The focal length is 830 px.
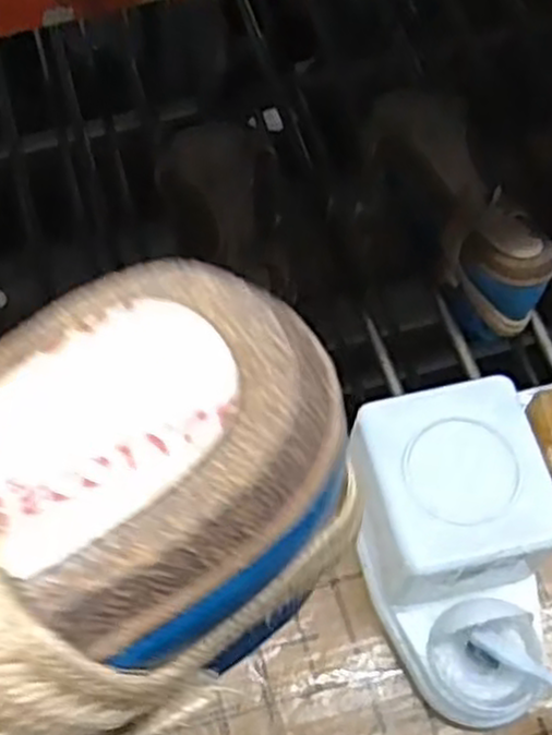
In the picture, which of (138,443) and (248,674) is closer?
(138,443)

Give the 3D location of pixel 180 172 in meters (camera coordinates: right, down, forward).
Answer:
(-0.083, -0.163, 0.727)

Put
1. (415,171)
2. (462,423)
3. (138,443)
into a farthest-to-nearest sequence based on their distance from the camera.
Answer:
(415,171), (462,423), (138,443)

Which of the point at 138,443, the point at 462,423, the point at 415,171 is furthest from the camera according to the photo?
the point at 415,171

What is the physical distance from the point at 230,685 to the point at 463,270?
0.369 meters

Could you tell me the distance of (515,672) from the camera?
50.5cm

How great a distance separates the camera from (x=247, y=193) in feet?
2.281

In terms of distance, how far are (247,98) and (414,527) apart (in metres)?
1.290

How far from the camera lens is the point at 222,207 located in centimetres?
69.2

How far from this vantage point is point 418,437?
0.495m

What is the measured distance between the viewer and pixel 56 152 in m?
1.147

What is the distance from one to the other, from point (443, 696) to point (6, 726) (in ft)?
1.438

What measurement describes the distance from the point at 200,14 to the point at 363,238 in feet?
2.253

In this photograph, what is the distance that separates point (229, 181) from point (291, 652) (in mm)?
381

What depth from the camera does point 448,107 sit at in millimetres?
741

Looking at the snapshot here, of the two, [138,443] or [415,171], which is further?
[415,171]

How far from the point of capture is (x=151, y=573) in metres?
0.116

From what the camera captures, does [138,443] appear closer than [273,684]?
Yes

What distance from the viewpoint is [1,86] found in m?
1.121

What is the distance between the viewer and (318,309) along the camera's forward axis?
113.1 centimetres

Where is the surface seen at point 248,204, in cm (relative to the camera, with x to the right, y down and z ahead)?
(-2.4, -12.9, 69.2)

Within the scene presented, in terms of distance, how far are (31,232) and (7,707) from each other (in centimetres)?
110.3

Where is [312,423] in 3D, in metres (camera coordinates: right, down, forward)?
(0.005, 0.009, 0.125)
